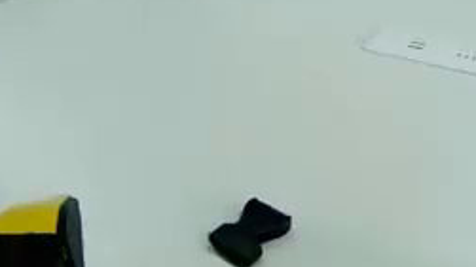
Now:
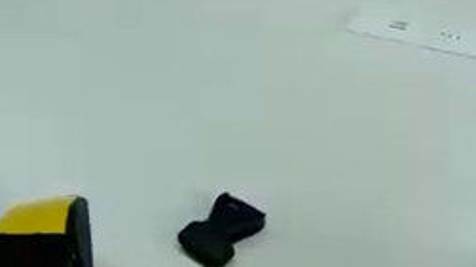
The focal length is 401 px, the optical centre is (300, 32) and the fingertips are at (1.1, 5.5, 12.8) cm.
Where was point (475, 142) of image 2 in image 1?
out of view
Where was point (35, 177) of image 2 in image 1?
[49, 180]
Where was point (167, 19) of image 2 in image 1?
[192, 37]
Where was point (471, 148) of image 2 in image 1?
out of view
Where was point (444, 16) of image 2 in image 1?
[462, 36]
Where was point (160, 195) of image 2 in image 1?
[189, 200]
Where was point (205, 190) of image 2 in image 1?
[234, 197]
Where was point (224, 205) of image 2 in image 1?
[253, 209]
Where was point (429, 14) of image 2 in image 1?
[447, 34]
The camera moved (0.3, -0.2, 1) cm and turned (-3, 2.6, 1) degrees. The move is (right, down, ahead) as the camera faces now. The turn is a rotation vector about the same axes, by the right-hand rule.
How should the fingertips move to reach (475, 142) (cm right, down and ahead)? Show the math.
Same point in image 1: out of view, so can't triangulate
Estimated depth: about 18.0 cm
Right of the camera: about 8.6 cm
Down from the camera: about 5.5 cm
From the fingertips = (right, down, depth) - fingertips = (8.6, 5.5, 18.0) - (1.1, 5.5, 12.8) = (7.5, 0.0, 5.2) cm
If I closed now, would that point be between the fingertips? no
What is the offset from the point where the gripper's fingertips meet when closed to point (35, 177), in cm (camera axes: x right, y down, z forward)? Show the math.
Same point in image 1: (49, 180)
Lens distortion: too large to triangulate
Estimated depth: about 14.2 cm
Right of the camera: about -11.9 cm
Down from the camera: about 6.5 cm
From the fingertips = (right, down, depth) - fingertips = (-11.9, 6.5, 14.2) - (1.1, 5.5, 12.8) = (-13.0, 1.0, 1.4) cm
If I closed now, would that point be between the fingertips? no
